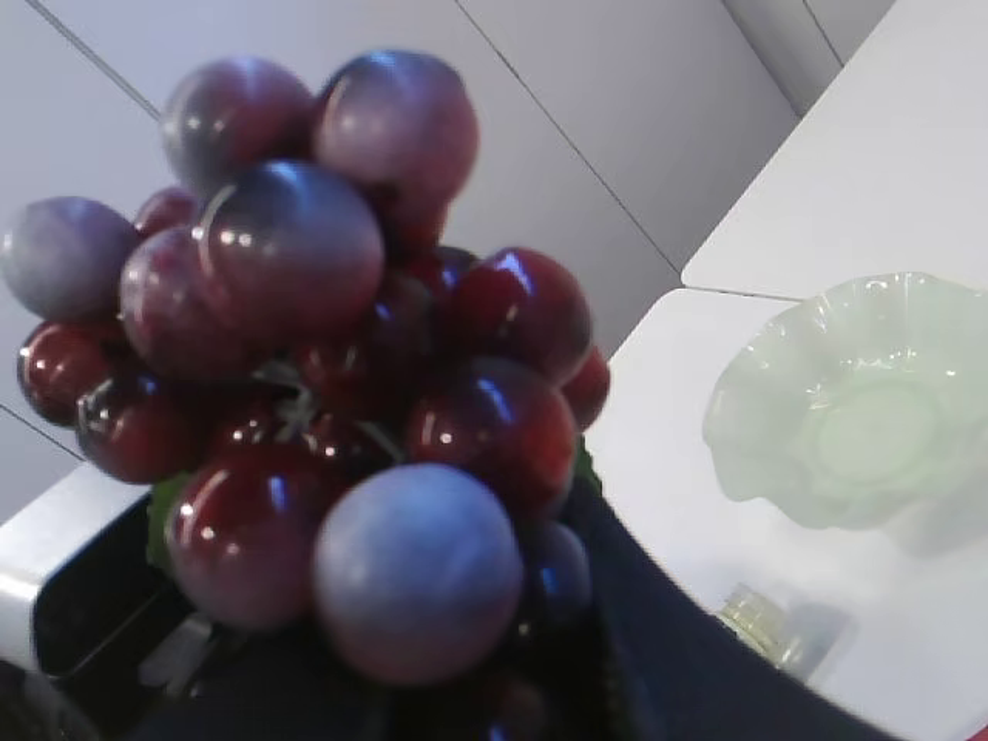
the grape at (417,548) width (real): 0.7 inches
